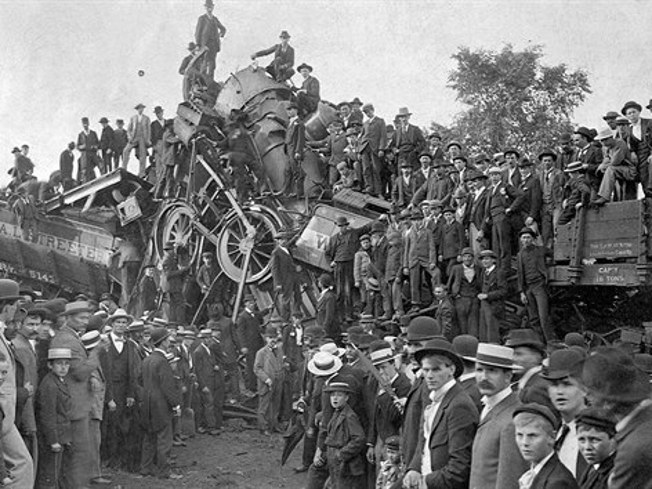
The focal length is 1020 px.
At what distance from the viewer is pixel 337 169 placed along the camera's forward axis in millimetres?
18770

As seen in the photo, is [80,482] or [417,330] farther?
[80,482]

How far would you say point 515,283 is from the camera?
13947 mm

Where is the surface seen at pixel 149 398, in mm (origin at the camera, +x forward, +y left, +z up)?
(13278, 2296, -2007)

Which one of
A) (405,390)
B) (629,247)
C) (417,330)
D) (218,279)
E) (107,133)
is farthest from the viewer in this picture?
(107,133)

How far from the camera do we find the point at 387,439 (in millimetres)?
8835

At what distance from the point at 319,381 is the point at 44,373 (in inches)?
114

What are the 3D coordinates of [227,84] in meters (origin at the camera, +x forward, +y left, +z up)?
(23.13, 2.24, 3.62)

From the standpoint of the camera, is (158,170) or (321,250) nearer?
(321,250)

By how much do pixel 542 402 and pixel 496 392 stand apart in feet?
1.67

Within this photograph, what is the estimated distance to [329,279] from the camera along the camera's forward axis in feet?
57.5

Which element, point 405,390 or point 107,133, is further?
point 107,133

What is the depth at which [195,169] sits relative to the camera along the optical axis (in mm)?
21250

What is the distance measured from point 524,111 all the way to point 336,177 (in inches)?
354

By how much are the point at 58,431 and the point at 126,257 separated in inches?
520

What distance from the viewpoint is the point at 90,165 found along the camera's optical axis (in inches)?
1007

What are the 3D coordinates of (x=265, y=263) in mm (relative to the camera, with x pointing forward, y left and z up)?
(20346, 1199, -372)

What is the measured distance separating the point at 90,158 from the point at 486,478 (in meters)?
21.2

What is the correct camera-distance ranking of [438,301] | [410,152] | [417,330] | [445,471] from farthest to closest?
1. [410,152]
2. [438,301]
3. [417,330]
4. [445,471]

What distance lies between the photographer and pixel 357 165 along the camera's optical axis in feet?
60.0

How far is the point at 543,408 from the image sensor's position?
5.13 meters

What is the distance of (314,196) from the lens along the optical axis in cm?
1976

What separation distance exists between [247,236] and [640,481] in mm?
16171
